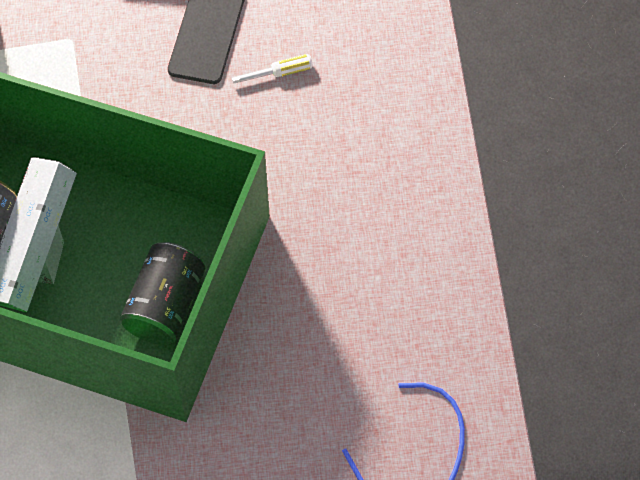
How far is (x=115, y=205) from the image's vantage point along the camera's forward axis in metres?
2.021

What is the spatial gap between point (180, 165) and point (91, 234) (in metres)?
0.155

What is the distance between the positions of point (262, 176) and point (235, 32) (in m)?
0.331

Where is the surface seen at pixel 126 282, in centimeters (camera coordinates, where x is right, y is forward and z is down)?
(-24.6, 197.2, 5.4)

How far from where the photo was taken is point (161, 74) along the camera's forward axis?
6.941 ft

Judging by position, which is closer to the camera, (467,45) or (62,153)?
(62,153)

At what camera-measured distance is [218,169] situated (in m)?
1.931

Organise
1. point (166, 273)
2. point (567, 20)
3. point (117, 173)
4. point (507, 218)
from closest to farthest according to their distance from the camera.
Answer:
point (166, 273)
point (117, 173)
point (507, 218)
point (567, 20)

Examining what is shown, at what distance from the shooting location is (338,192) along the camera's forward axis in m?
2.032

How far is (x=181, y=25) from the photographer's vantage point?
214.2cm

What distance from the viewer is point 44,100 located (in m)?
1.926

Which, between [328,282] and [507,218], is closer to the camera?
[328,282]

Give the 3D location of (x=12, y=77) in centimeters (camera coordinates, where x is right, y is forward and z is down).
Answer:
(-38.0, 191.3, -20.1)

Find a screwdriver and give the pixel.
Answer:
[280, 68]

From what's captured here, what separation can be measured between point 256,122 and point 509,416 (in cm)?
52.5

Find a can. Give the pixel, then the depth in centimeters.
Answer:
(163, 293), 188.4 centimeters

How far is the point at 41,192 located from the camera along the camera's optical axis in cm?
189.2

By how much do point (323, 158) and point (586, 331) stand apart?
3.387 feet

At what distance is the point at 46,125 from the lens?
6.516 ft
